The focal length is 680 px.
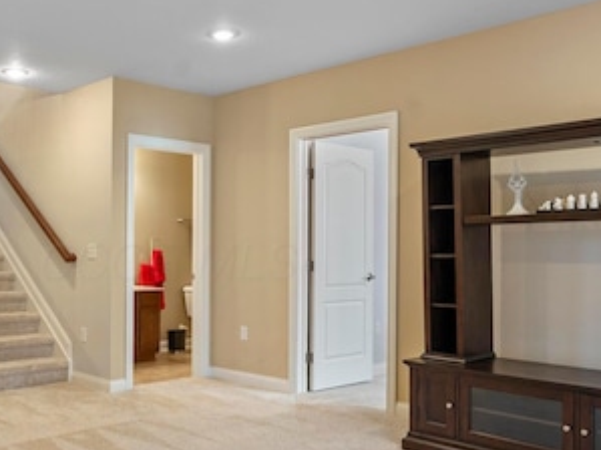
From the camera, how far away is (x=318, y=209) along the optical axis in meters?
5.49

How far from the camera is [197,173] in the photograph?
5.95 m

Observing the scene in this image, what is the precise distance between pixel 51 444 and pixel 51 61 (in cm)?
271

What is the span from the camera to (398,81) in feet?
16.1

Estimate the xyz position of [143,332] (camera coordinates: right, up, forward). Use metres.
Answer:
(-1.59, -1.09, 6.72)

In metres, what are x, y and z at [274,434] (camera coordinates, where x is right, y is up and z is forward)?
(-0.17, -1.29, 4.19)

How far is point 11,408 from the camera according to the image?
442 cm

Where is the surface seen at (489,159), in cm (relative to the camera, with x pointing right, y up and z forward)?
(106, 37, 430)

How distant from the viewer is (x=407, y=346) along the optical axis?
475 centimetres

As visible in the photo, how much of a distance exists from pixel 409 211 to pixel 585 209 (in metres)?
1.21

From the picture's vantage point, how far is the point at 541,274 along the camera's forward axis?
4240 millimetres

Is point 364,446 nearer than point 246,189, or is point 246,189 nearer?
point 364,446

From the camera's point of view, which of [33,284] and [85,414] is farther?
[33,284]

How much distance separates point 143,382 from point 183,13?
310 cm

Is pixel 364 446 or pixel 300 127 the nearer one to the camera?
pixel 364 446

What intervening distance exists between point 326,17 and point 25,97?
3.30 meters

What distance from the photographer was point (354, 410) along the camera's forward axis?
493cm

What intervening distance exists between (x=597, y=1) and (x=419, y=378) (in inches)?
88.9

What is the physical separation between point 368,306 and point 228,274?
4.10 ft

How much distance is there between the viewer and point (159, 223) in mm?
7688

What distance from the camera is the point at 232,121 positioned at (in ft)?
19.3
